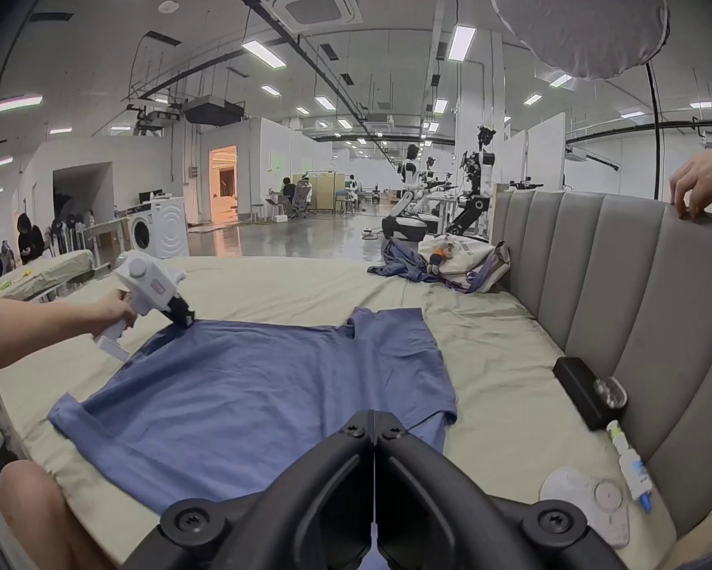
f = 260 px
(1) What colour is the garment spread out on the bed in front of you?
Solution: The garment is blue.
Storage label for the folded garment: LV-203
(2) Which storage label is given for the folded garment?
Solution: LV-203
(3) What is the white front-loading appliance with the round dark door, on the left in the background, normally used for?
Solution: It is normally used for washing or drying clothes.
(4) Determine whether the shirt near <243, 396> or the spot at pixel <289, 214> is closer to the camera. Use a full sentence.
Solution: Comparing the shirt near <243, 396> with the spot at pixel <289, 214>, the nearer to the camera is the shirt near <243, 396>.
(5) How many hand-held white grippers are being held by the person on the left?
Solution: The person is holding one white gripper.
